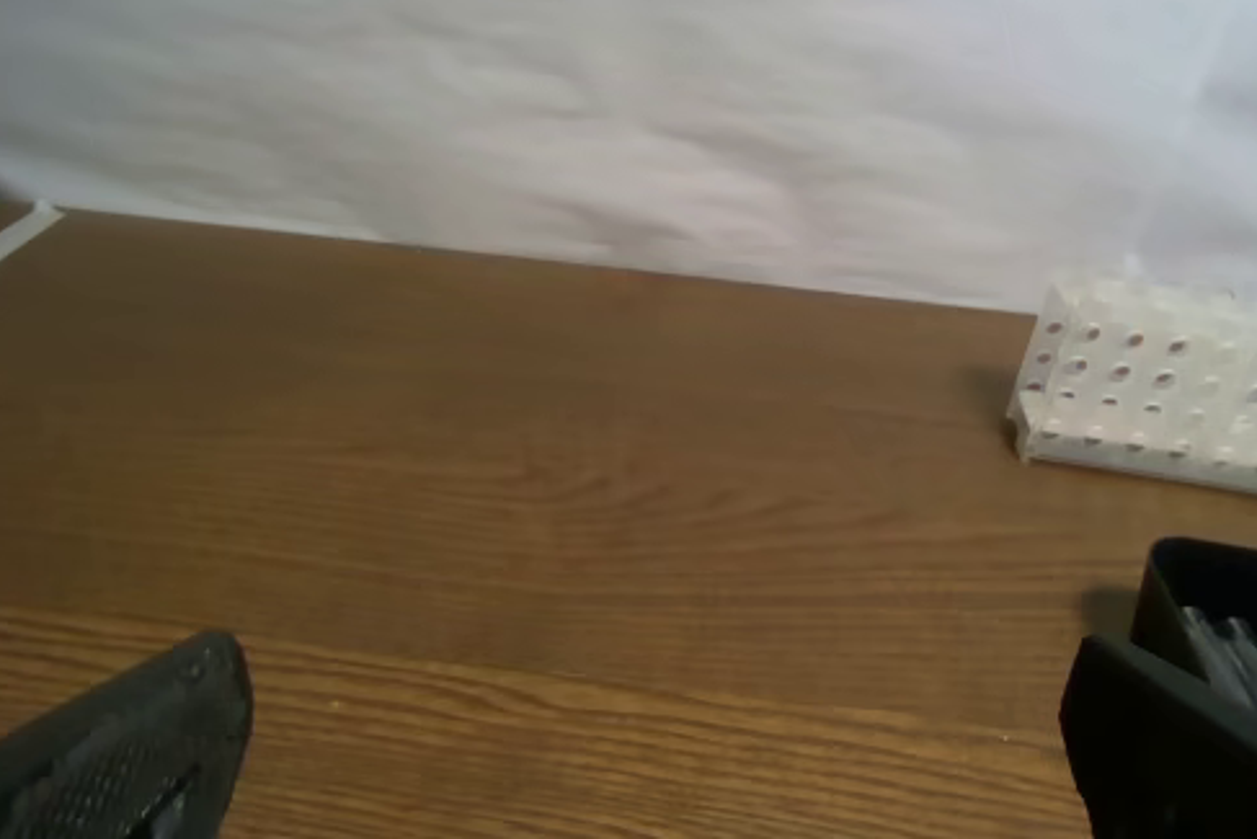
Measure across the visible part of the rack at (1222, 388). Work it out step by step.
Physical size ≈ 10.1 cm
Edge pixels: (1219, 486), (1251, 300)
Size in the image = √((1251 - 1219)² + (486 - 300)²) = 189 px
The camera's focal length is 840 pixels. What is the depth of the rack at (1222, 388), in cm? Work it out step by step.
Distance = focal length × physical size / size in the image = 840 × 10.1 / 189 = 44.9 cm
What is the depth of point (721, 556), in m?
0.374
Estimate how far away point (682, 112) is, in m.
0.583
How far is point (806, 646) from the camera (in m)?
0.332
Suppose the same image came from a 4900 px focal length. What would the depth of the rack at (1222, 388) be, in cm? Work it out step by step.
Distance = focal length × physical size / size in the image = 4900 × 10.1 / 189 = 261.9 cm
